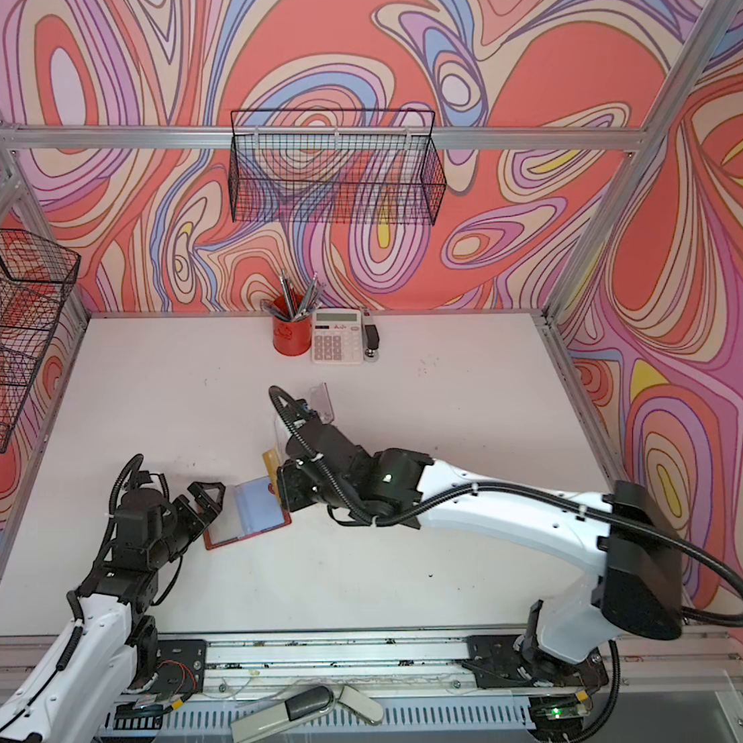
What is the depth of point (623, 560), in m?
0.418
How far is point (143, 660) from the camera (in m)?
0.658
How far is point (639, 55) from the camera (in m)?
0.847
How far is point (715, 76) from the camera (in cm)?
80.3
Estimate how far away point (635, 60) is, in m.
0.850
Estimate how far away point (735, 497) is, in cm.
75.2
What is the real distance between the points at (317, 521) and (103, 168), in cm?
80.6
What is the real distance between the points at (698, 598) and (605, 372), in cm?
44.8
